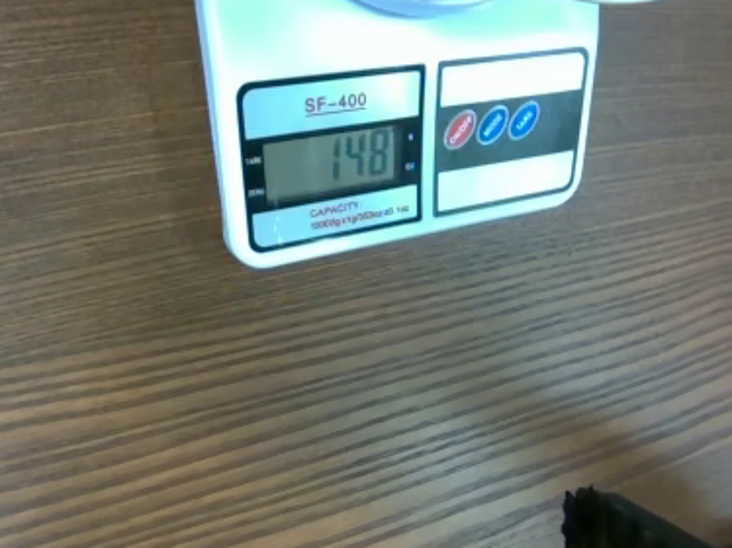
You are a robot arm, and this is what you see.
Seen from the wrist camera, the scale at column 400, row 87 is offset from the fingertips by 1.5 inches right.
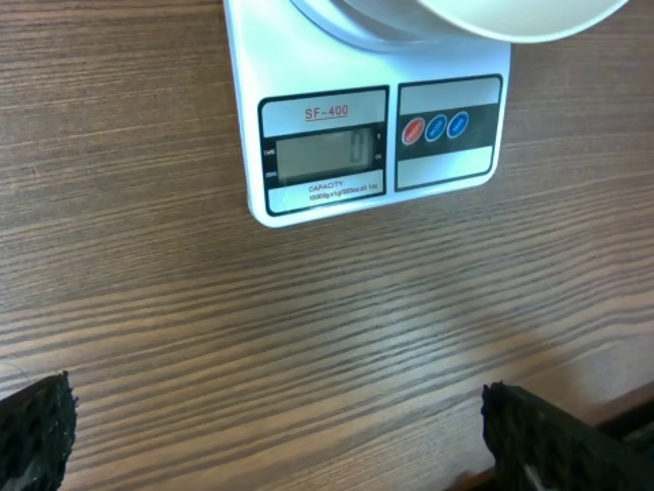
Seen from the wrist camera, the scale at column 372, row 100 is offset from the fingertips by 1.6 inches right.
